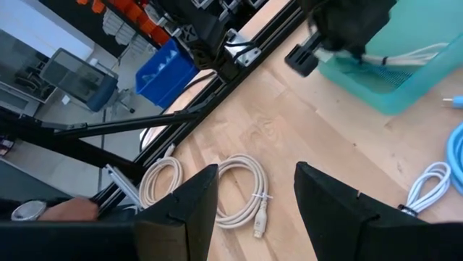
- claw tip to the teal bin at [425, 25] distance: 41.9 centimetres.
